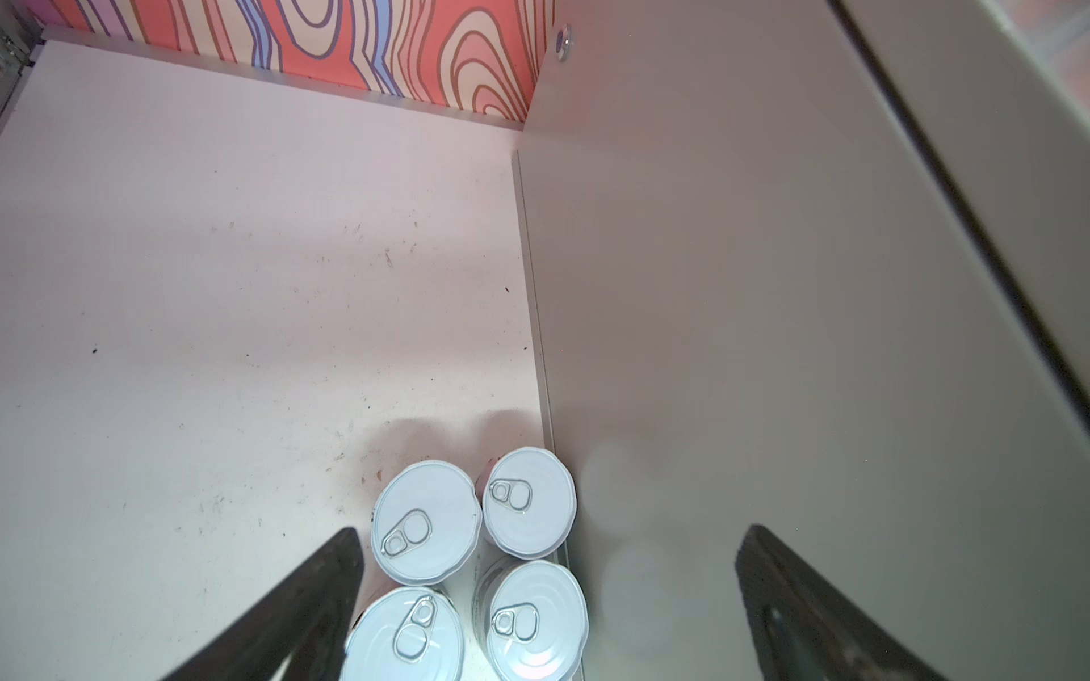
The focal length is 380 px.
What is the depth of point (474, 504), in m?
0.280
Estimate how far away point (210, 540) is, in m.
0.273
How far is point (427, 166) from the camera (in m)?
0.457
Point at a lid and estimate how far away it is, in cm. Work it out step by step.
Pixel: (426, 526)
Opposite edges: (374, 514), (478, 533)
Size in the image = sqrt((478 - 374)^2 + (533 - 514)^2) = 106 px
Physical size ≈ 7.3 cm
Distance from the camera = focal length * physical size / size in the image = 380 * 7.3 / 106 = 26.2 cm
